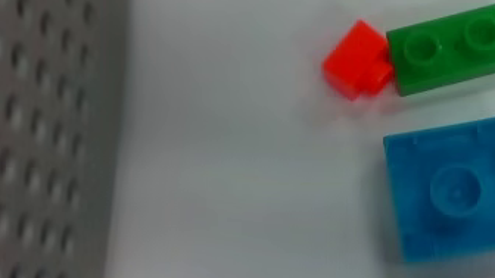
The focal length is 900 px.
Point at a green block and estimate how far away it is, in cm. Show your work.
Pixel: (469, 44)
Opposite edges: (444, 18), (460, 79)
Apparent span = √((460 − 444)² + (79 − 18)²) = 63 px
Physical span ≈ 1.6 cm
Distance = focal length × physical span ÷ apparent span = 900 × 1.6 ÷ 63 = 22.9 cm
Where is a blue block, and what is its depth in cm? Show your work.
Pixel: (460, 202)
Opposite edges: (447, 126), (470, 254)
Apparent span = √((470 − 447)² + (254 − 126)²) = 130 px
Physical span ≈ 3.2 cm
Distance = focal length × physical span ÷ apparent span = 900 × 3.2 ÷ 130 = 22.2 cm
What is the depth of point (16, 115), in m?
0.171
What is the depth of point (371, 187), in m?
0.233
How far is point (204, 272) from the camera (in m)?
0.231
